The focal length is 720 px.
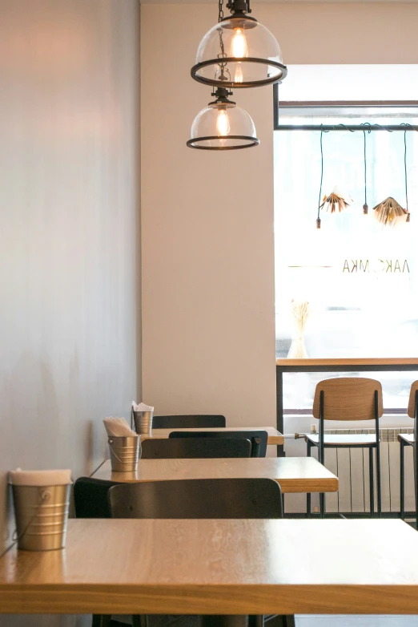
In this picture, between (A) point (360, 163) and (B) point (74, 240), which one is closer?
(B) point (74, 240)

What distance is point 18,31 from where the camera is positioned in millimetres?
1477

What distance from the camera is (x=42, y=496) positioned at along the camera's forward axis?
1.31 metres

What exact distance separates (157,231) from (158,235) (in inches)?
1.1

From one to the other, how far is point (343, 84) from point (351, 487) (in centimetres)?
293

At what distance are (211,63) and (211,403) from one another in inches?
119

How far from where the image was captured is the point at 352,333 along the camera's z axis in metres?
5.80

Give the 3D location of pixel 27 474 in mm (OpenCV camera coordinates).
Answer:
(-330, 292, 1311)

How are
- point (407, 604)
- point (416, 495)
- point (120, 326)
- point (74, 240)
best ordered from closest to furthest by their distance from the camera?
1. point (407, 604)
2. point (74, 240)
3. point (120, 326)
4. point (416, 495)

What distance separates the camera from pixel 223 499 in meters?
1.81

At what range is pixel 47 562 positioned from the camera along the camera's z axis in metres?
1.26

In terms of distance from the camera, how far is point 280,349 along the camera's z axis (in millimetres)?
5598

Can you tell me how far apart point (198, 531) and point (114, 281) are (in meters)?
1.86

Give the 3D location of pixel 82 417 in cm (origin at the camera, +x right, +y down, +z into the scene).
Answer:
(-40, 33, 228)

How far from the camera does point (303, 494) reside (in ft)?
16.4

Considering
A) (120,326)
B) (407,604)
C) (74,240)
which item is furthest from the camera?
(120,326)

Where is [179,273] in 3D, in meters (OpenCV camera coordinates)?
(-0.20, -0.27, 4.83)

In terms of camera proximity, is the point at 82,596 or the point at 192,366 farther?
the point at 192,366

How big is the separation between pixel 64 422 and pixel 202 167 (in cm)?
318

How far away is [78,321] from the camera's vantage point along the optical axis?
2172 mm

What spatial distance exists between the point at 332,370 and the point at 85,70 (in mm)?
3024

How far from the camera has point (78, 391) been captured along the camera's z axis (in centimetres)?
218

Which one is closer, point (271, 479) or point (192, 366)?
point (271, 479)
